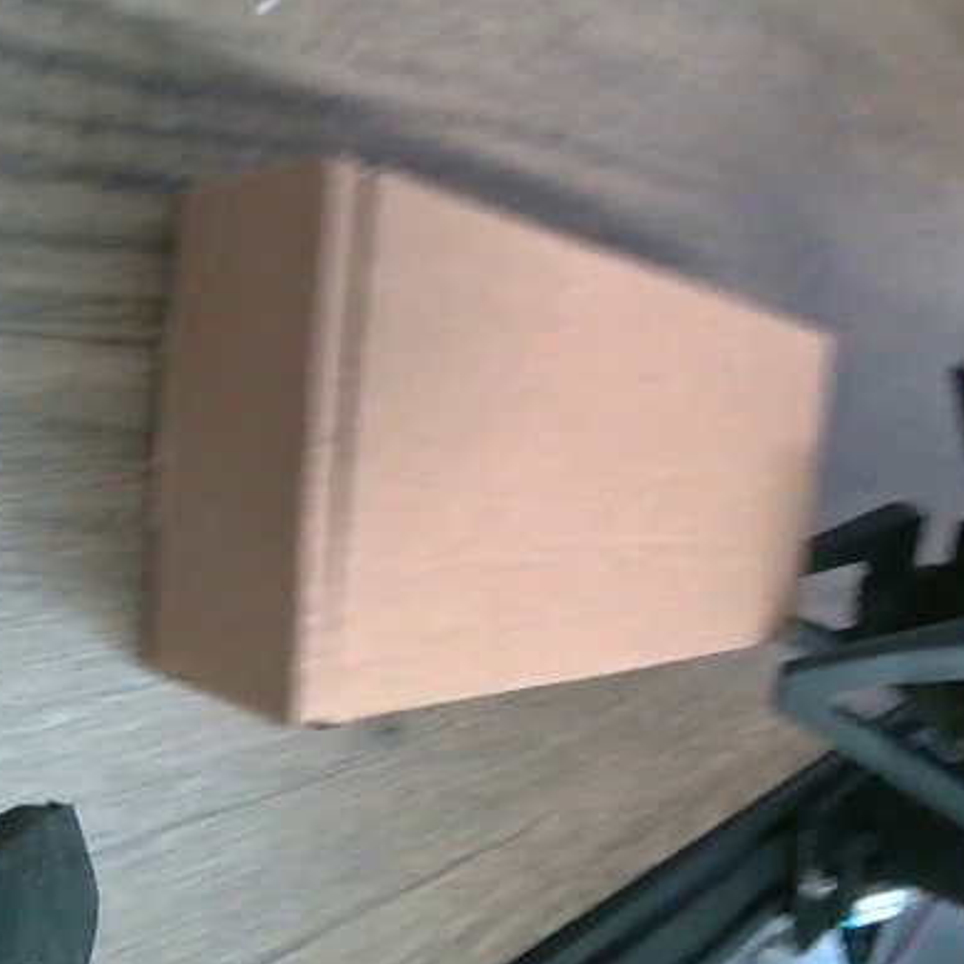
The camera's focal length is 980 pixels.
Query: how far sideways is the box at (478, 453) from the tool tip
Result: 1.0 centimetres left
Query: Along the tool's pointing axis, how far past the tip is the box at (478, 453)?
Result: 9.1 centimetres
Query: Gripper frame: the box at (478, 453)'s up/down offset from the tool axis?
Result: 0.6 centimetres up
